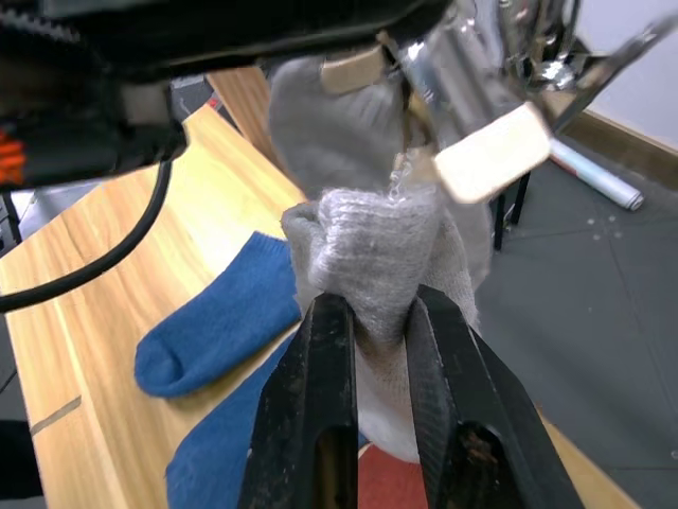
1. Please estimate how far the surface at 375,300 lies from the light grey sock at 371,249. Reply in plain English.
1.1 centimetres or so.
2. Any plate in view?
no
